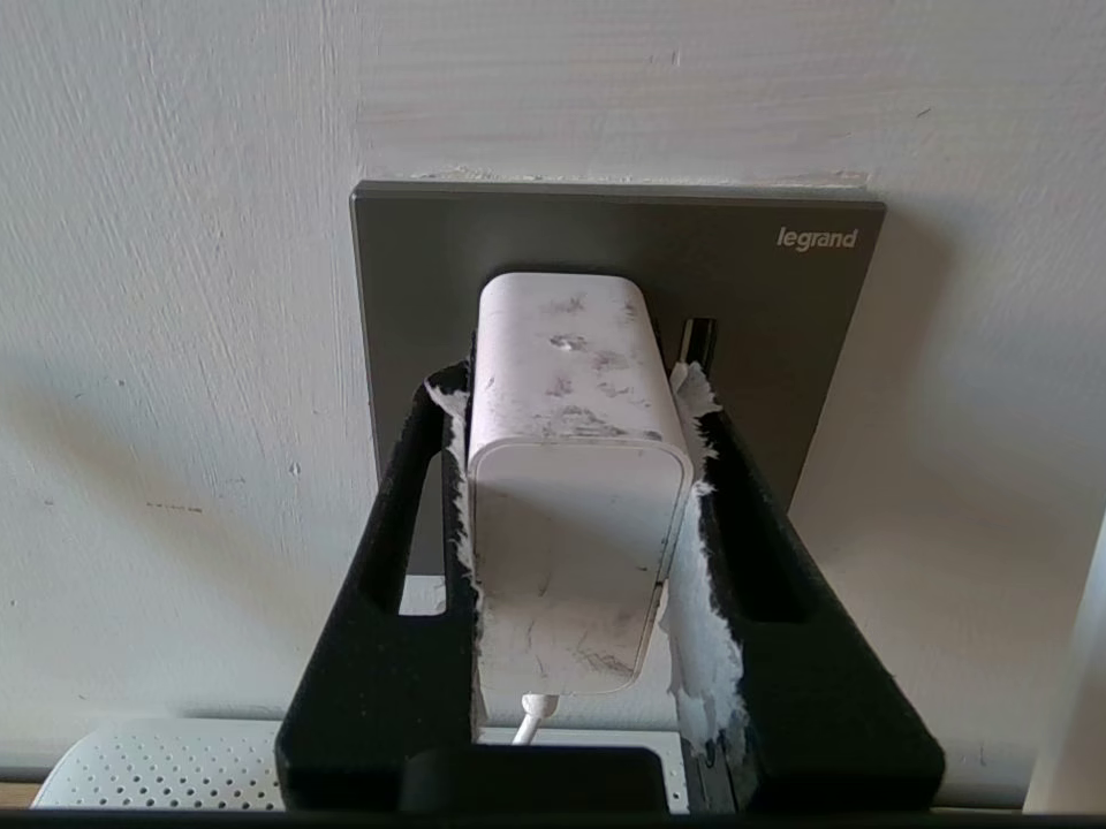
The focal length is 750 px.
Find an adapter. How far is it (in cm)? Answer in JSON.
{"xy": [570, 461], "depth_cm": 9.9}
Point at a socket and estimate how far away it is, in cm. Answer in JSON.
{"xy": [795, 347], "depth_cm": 14.6}
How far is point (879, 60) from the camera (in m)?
0.124
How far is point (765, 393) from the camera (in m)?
0.152
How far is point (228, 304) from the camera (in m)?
0.151
